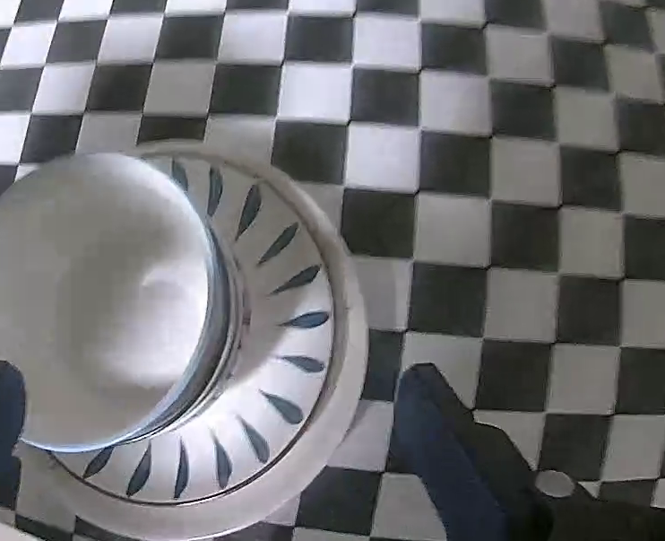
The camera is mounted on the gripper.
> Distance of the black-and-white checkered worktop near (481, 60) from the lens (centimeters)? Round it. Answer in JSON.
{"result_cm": 34}
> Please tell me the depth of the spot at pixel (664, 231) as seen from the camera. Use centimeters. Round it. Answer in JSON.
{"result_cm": 32}
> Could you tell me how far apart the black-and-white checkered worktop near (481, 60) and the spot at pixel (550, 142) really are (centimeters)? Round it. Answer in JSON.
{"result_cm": 7}
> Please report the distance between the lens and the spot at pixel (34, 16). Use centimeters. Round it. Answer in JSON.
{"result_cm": 36}
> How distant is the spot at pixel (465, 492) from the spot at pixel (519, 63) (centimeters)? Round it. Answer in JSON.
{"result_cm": 32}
